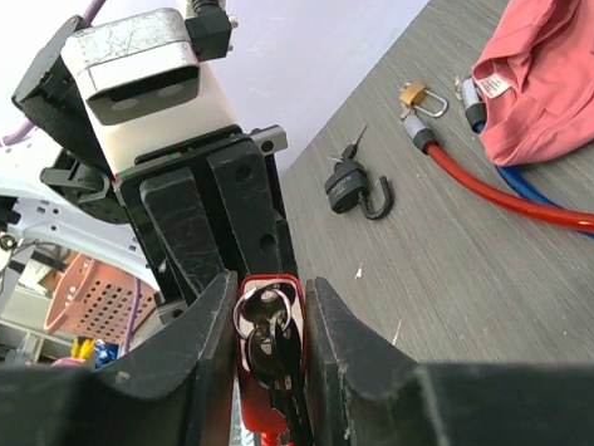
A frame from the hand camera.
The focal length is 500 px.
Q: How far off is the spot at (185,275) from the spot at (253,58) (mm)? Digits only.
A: 643
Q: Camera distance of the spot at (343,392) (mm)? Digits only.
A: 68
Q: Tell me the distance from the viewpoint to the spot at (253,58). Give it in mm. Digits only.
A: 782
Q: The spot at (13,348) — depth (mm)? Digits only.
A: 4087
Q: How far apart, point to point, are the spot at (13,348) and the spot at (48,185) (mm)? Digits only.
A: 4497
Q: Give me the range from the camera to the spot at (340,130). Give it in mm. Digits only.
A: 751
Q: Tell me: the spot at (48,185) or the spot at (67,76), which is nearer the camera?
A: spot at (67,76)
